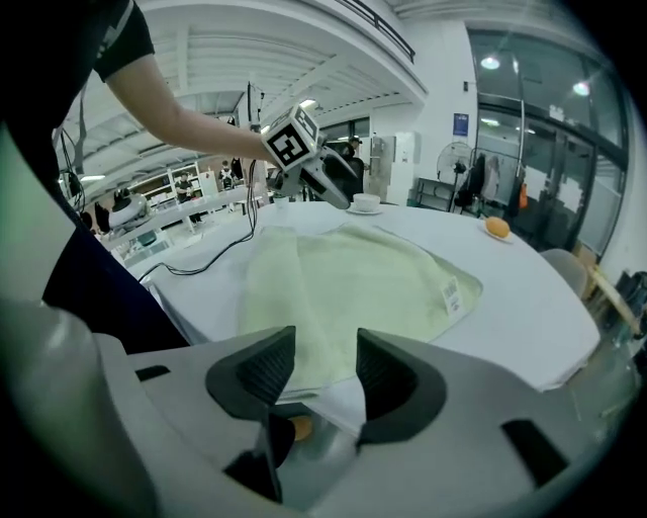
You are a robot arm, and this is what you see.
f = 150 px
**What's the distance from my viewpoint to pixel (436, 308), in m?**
About 0.179 meters from the camera.

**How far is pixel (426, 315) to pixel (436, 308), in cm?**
The distance is about 2.4 centimeters.

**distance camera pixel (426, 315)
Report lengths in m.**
Approximately 0.172 meters.

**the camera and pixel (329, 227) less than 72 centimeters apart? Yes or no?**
Yes

